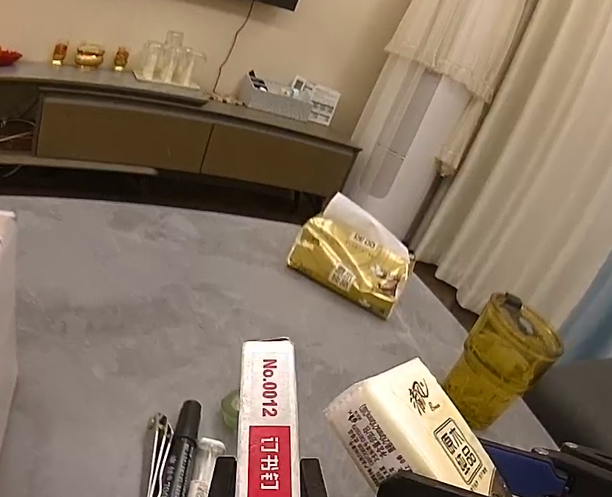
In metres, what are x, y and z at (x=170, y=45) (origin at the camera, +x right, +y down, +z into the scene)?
(-0.450, -0.744, 1.450)

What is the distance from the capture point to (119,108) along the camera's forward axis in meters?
1.289

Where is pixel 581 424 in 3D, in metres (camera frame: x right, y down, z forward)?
(0.538, 0.298, 0.702)

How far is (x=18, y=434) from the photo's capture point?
0.211m

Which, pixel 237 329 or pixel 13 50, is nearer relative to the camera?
pixel 237 329

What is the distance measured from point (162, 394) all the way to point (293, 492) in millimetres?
225

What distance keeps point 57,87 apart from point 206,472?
1358mm

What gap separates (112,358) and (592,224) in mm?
1589

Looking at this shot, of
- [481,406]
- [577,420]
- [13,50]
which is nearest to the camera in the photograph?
[481,406]

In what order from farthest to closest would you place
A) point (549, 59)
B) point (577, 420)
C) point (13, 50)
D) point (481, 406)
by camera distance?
point (549, 59)
point (13, 50)
point (577, 420)
point (481, 406)

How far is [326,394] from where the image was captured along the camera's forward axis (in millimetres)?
353

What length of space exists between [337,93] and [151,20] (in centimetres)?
82.1

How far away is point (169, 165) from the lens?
1469 mm

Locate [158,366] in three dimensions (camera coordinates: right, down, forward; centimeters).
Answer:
(-10.7, 8.4, 30.8)

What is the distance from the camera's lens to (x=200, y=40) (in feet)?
5.286

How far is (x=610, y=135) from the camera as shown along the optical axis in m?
1.328

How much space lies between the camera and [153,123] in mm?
1362

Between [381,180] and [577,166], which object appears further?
[381,180]

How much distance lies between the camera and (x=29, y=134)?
1.260m

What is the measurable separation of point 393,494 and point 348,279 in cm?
37.4

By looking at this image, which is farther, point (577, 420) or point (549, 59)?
point (549, 59)

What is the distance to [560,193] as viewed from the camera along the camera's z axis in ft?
4.954

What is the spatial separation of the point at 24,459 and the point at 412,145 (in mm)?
1724
